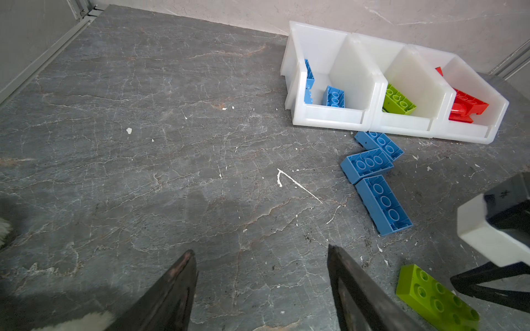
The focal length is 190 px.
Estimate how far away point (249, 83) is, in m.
0.339
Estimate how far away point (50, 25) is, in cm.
36.1
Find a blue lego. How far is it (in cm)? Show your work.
Position in the image: (389, 216)
Edges: (369, 212), (396, 197)
Span in pixels = sqrt((396 - 369)^2 + (212 - 197)^2) = 31 px
Physical span ≈ 3.8 cm
Distance from the camera = focal length * physical span / span in pixels = 190 * 3.8 / 31 = 23.3 cm
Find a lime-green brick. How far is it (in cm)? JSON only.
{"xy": [440, 307], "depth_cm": 17.6}
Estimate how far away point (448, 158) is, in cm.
32.4
